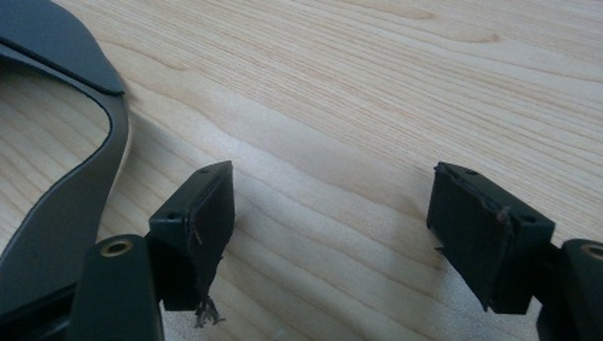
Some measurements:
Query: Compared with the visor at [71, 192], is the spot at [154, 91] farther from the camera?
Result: yes
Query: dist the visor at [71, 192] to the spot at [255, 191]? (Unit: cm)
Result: roughly 5.5 cm
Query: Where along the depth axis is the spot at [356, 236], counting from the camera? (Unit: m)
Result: roughly 0.104 m
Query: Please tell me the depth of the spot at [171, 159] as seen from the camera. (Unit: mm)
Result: roughly 119 mm
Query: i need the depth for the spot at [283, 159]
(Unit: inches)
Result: roughly 4.7 in
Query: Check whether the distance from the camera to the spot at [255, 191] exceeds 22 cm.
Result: no
